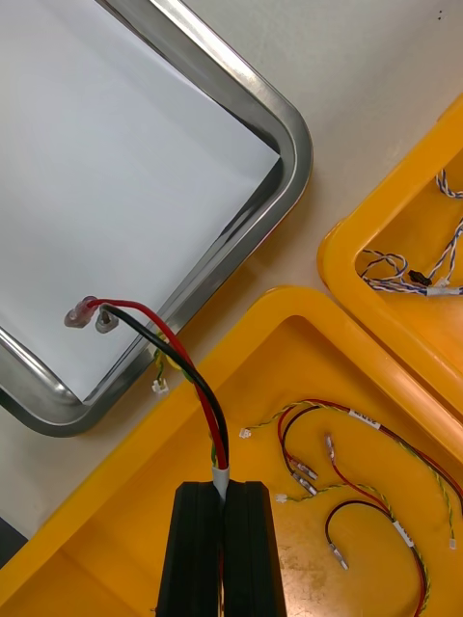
<question>what depth is the metal tray at <290, 135> at</question>
<answer>0.205 m</answer>
<question>Which has the larger depth value, point <382, 67> or point <366, 325>?</question>
<answer>point <382, 67></answer>
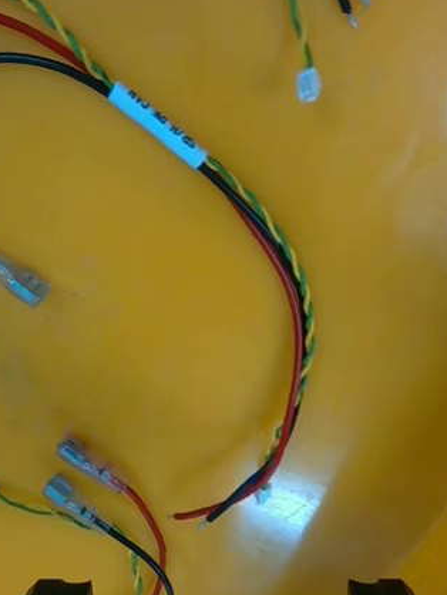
<question>what depth is point <190, 145> at</question>
<answer>0.120 m</answer>
<question>Which has the larger depth value, point <56, 375> or point <10, 50>?</question>
<answer>point <56, 375></answer>
